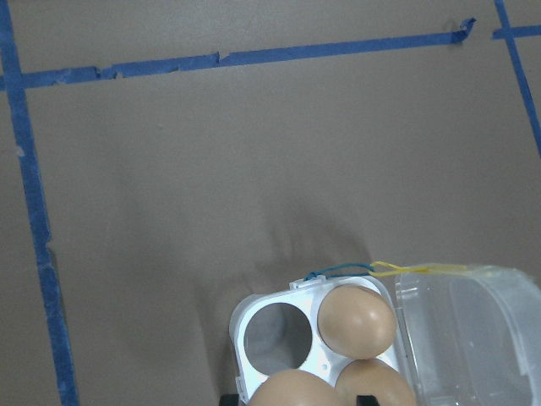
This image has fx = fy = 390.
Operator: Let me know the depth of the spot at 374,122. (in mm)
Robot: It's about 304 millimeters away.
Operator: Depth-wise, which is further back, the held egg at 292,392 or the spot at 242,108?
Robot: My answer is the spot at 242,108.
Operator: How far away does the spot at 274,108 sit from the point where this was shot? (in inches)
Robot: It's 11.2 inches away.
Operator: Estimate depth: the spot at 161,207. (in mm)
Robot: About 254 millimeters.
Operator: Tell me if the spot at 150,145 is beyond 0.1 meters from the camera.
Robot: yes
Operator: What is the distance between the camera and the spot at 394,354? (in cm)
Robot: Close to 24.8 centimeters.
